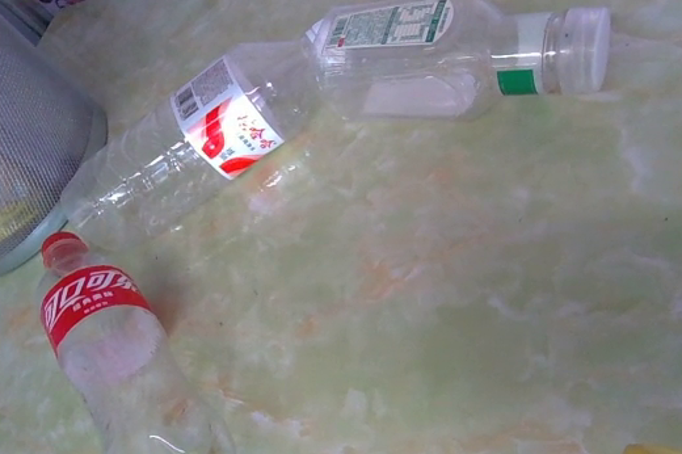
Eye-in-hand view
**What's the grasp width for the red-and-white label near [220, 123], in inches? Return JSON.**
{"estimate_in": 2.6}

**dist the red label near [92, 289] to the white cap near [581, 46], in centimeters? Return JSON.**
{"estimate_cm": 30.3}

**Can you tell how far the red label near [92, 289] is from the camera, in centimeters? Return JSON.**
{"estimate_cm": 31.2}

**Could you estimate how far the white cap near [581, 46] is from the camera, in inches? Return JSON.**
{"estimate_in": 9.6}

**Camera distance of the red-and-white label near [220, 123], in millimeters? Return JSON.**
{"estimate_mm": 331}

